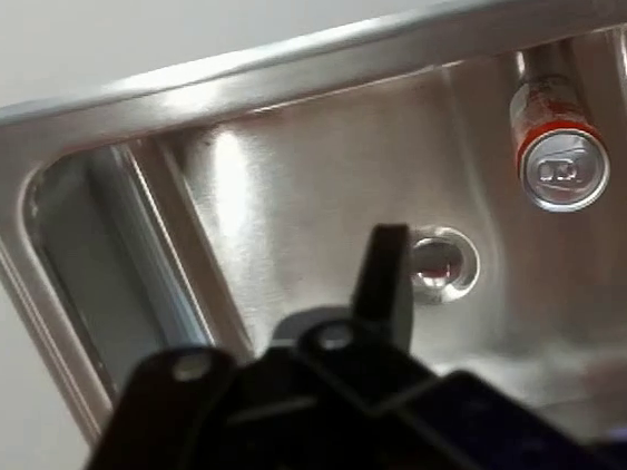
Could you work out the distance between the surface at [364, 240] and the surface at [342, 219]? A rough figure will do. 2 cm.
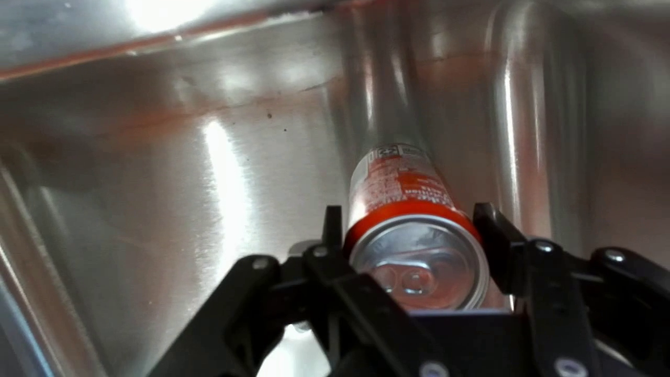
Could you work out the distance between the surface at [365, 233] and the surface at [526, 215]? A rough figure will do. 14 cm.
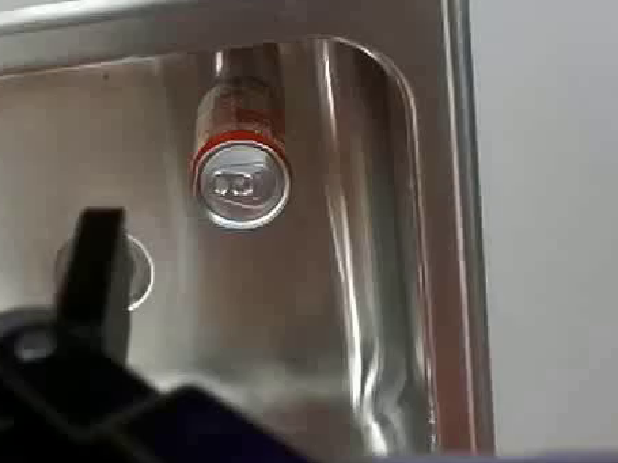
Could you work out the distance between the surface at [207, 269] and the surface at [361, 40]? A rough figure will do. 23 cm.
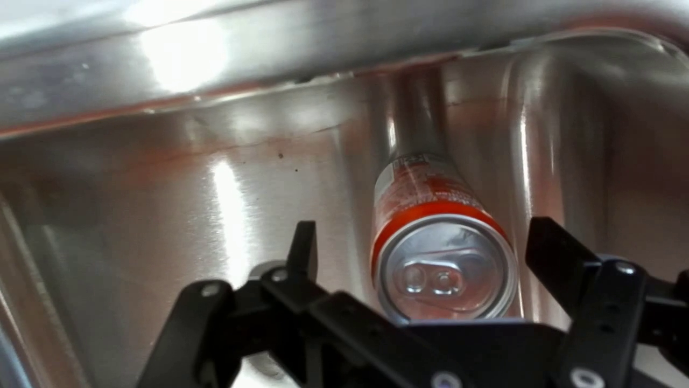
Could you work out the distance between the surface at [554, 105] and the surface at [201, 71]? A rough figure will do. 17 cm.
